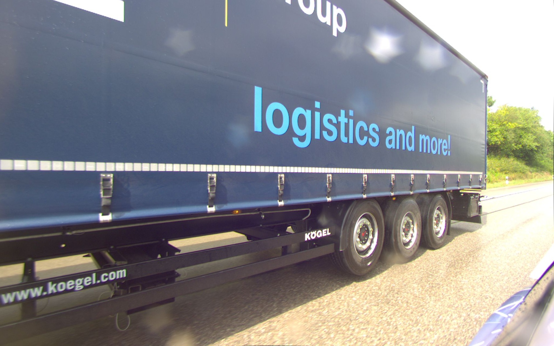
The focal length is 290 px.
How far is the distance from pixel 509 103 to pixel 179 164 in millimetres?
71656

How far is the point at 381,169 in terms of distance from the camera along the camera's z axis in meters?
3.93

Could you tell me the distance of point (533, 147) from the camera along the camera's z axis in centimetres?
7514

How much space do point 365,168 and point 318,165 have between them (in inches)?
37.9

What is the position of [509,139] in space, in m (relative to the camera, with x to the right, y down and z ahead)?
(45.44, -5.50, 55.19)

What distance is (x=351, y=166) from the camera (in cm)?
335

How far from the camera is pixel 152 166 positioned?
1.90m

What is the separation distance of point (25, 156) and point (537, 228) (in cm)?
1003

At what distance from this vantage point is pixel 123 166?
5.92 ft

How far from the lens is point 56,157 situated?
154cm

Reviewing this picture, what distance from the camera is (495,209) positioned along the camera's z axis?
1108cm

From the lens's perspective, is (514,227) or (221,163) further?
(514,227)

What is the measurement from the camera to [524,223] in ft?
26.5

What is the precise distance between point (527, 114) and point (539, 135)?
11.9 m

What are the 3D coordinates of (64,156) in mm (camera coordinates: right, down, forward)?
(-1149, -68, 1576)

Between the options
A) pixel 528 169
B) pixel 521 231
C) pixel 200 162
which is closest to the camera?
pixel 200 162

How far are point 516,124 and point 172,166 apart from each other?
8199cm

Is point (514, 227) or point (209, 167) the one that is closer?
point (209, 167)

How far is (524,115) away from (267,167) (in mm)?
85743

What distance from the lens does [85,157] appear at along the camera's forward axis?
170cm

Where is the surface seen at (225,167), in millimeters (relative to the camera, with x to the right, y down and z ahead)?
(-380, -17, 2273)

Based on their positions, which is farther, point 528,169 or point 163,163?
point 528,169

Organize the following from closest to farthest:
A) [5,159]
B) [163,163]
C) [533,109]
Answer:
1. [5,159]
2. [163,163]
3. [533,109]
